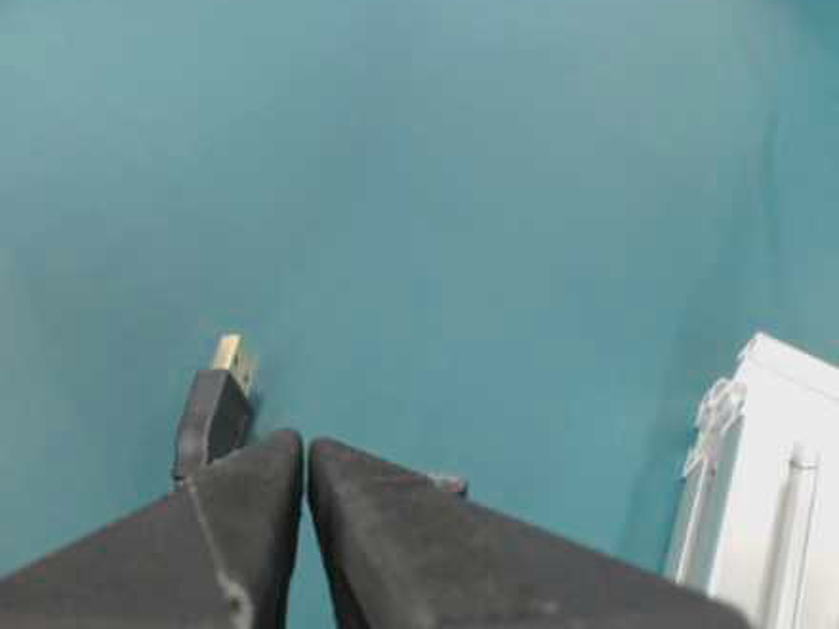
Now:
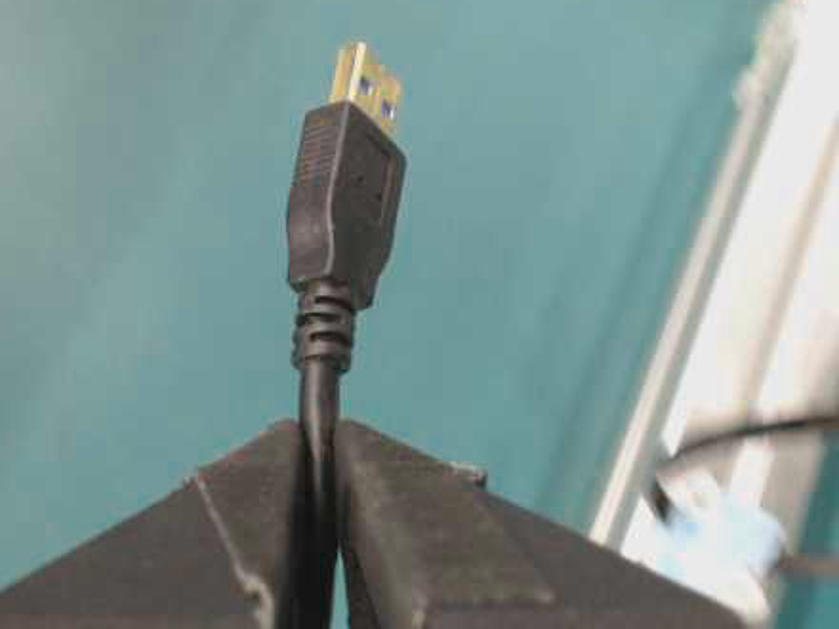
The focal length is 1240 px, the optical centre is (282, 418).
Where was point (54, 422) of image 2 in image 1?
out of view
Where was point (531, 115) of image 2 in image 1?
[493, 480]
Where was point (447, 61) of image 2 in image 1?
[411, 430]
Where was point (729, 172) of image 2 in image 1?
[688, 536]
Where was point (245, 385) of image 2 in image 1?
out of view
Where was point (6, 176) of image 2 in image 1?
out of view
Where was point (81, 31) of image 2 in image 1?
[61, 389]
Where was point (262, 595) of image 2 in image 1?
on the gripper
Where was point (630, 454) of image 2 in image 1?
out of view
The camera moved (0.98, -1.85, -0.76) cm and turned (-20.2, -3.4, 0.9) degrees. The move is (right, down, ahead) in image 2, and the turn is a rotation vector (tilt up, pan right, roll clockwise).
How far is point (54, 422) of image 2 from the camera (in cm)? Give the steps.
In image 1: out of view, so can't triangulate
Depth by eye: about 24.5 cm
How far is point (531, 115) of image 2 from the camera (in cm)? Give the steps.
In image 1: (493, 480)
Lens distortion: small
Without the rotation = (493, 480) rotated by (20.2, 3.4, -0.9) degrees = (580, 24)
Shift in y = 24 - 115 = -91 px
Pixels from centre = 24 - 418 = -394 px
Depth = (focal length * move down - pixels from centre * move ahead) / shift = (1240 * (-1.85) - (-394) * (-0.76)) / (-91) = (-2294 - 299.44) / (-91) = -2593.44 / (-91) = 28.5 cm
